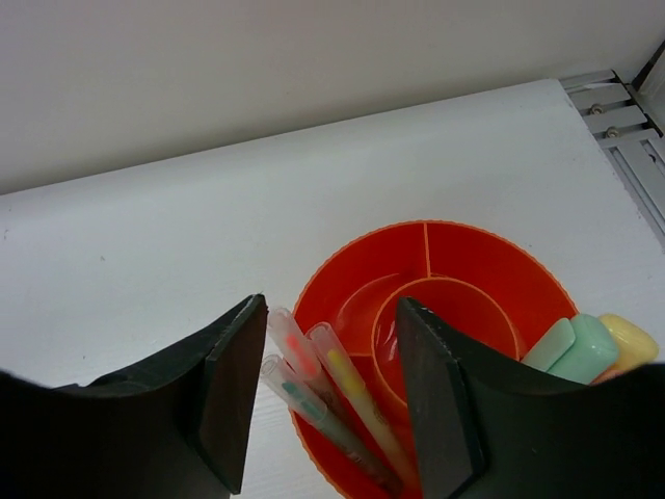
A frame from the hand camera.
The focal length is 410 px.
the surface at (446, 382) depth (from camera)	3.2 in.
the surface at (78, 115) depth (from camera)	13.0 in.
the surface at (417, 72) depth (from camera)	14.2 in.
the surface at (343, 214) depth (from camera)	13.4 in.
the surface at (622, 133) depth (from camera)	14.9 in.
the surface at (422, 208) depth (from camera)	13.3 in.
